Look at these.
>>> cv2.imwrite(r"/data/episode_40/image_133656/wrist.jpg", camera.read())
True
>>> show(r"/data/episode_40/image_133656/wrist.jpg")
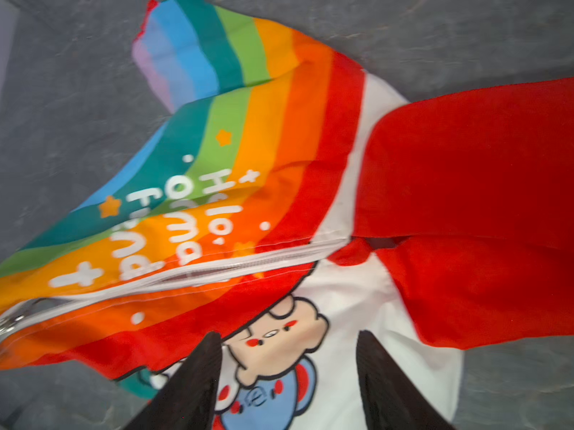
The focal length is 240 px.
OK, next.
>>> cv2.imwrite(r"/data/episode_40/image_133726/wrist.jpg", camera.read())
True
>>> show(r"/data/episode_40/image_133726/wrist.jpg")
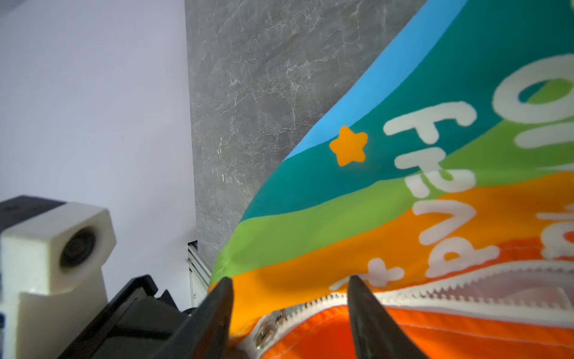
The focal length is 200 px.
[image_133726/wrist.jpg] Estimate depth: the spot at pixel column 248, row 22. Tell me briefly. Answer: I'd estimate 0.278 m.
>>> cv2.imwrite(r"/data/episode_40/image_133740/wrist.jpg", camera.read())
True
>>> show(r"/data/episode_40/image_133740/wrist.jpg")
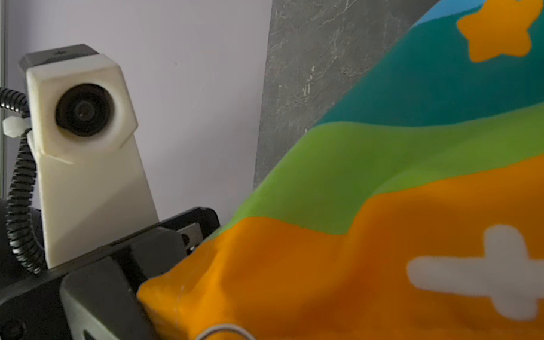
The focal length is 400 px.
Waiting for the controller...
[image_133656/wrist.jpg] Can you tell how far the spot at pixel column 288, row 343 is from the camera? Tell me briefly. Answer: It's 0.211 m away.
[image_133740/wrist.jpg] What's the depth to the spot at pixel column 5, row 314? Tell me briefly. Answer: 0.138 m, roughly.
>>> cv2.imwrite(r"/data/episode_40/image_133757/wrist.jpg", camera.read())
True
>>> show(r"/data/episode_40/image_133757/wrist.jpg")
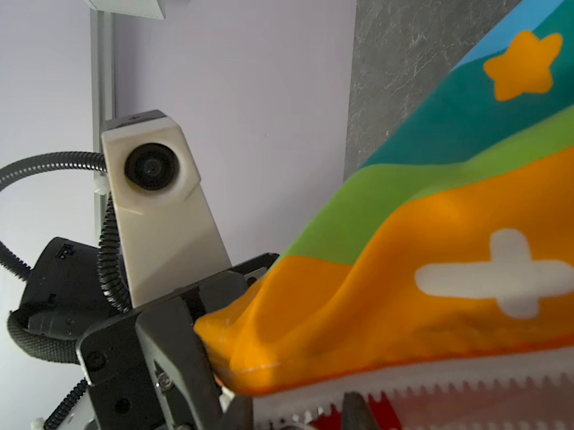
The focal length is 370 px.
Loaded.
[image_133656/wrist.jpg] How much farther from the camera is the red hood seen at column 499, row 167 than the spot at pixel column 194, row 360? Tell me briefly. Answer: Just about 0.101 m.
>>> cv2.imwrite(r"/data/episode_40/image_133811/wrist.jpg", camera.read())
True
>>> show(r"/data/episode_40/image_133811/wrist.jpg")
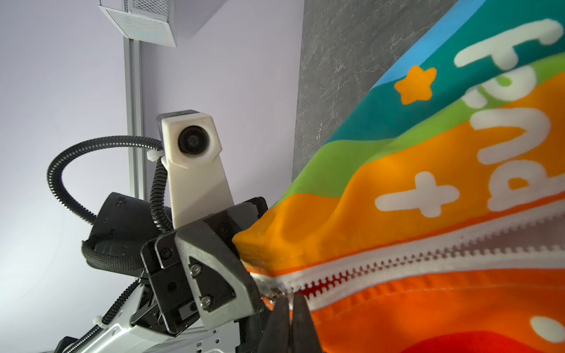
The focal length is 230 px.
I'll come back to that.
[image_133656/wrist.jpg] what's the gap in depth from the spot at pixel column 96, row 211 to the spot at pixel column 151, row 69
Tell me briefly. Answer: My estimate is 0.072 m.
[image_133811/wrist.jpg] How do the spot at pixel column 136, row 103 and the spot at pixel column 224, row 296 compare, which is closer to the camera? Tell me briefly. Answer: The spot at pixel column 224, row 296 sits closer.
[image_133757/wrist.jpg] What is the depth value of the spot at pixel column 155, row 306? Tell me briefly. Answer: 0.148 m, roughly.
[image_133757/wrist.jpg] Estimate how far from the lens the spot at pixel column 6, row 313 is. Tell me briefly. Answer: 0.617 m, roughly.
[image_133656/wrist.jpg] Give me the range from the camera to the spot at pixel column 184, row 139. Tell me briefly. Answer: 0.240 m from the camera.
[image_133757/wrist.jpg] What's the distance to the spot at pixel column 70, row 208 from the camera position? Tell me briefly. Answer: 0.600 m from the camera.
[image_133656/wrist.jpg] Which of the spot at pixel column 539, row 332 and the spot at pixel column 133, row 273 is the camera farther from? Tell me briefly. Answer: That would be the spot at pixel column 133, row 273.
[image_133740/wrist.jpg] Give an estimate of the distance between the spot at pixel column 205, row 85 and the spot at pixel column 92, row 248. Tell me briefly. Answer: Roughly 0.489 m.
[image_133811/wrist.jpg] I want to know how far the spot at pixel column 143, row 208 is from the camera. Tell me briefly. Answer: The camera is 0.234 m from the spot at pixel column 143, row 208.
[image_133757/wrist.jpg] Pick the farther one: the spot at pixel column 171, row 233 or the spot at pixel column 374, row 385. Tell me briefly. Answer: That would be the spot at pixel column 171, row 233.
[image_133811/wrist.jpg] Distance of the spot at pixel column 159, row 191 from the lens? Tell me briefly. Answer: I'd estimate 0.187 m.
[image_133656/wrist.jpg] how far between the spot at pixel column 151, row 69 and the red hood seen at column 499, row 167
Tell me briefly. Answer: It's about 0.396 m.
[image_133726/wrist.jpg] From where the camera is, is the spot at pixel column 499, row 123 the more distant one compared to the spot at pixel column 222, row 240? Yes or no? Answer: no
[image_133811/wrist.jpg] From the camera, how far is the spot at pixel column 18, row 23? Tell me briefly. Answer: It's roughly 0.476 m from the lens.
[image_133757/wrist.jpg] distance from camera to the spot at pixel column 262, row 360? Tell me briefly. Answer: Somewhere near 0.106 m.
